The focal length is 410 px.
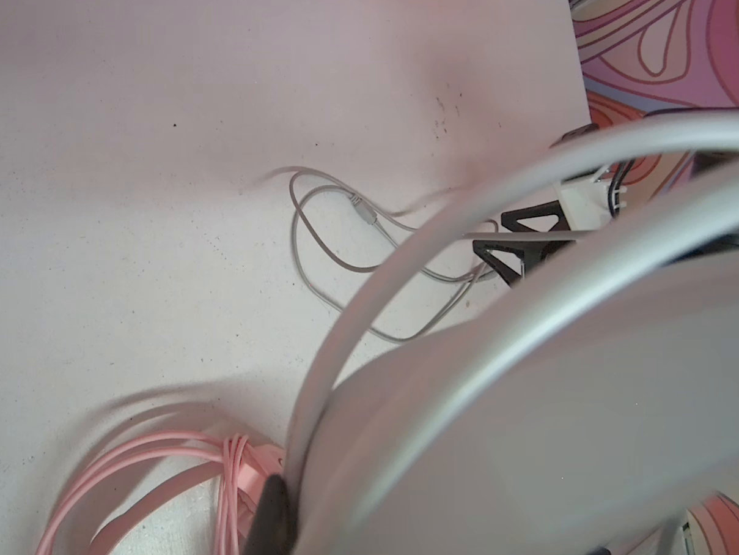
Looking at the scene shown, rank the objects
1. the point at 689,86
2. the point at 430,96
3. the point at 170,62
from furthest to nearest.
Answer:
1. the point at 689,86
2. the point at 430,96
3. the point at 170,62

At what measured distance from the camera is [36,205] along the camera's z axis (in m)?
0.268

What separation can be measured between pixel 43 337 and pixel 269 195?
0.217 m

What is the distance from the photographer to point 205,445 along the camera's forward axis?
0.332 metres

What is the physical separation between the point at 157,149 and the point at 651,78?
0.712 m

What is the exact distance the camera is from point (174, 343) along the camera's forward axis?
321mm

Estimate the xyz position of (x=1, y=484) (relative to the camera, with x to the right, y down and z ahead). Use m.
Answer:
(-0.258, 0.137, 0.247)

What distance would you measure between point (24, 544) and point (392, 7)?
0.589 m

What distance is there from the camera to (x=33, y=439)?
0.259 m

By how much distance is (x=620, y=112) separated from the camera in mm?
725

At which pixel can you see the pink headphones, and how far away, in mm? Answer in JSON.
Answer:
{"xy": [111, 492], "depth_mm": 288}

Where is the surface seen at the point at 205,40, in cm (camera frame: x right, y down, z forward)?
(-15.3, -20.5, 35.2)

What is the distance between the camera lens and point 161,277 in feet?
1.042

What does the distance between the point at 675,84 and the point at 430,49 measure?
384 millimetres

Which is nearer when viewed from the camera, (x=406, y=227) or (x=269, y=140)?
(x=269, y=140)

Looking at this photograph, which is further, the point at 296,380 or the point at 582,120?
the point at 582,120

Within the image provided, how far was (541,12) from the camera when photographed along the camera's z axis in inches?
25.41

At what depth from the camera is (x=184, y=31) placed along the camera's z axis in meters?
0.341
